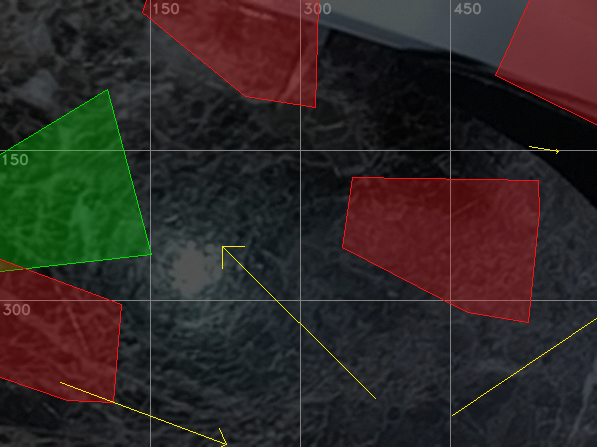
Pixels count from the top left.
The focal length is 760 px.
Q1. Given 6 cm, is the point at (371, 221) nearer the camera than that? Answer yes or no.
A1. No

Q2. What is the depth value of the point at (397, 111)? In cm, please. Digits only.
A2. 14.0

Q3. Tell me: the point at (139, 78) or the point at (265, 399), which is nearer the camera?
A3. point at (139, 78)

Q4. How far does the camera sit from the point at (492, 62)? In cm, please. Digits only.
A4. 12.4

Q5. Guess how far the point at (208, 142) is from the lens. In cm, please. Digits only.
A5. 12.2

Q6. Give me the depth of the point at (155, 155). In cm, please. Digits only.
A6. 11.8

